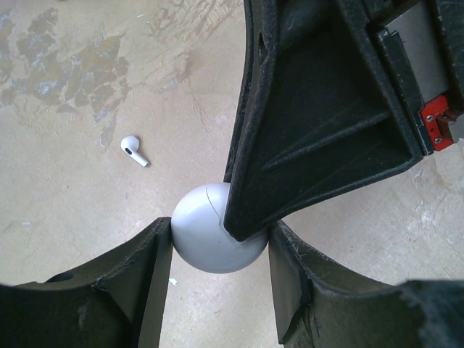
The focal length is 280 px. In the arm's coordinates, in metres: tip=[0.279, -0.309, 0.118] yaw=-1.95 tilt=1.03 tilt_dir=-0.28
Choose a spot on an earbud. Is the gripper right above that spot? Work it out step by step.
Earbud: at (129, 144)
Spot straight below the gripper: (220, 223)
Error right in the image ≈ -0.100 m
Error up in the image ≈ 0.072 m
Image right, in the arm's axes = (cos(yaw), sin(yaw)) = (cos(-1.95), sin(-1.95)) = (-0.370, -0.929)
Image up, in the arm's axes = (-sin(yaw), cos(yaw)) = (0.929, -0.370)
Move = error right × image right + error up × image up = -0.100 × (-0.370, -0.929) + 0.072 × (0.929, -0.370) = (0.104, 0.066) m
Goal = tip + move = (0.279, -0.309) + (0.104, 0.066) = (0.383, -0.243) m
Length of the move = √(0.104² + 0.066²) = 0.123 m
Lined up (within 0.02 m)? 0.123 ≥ 0.02, so no
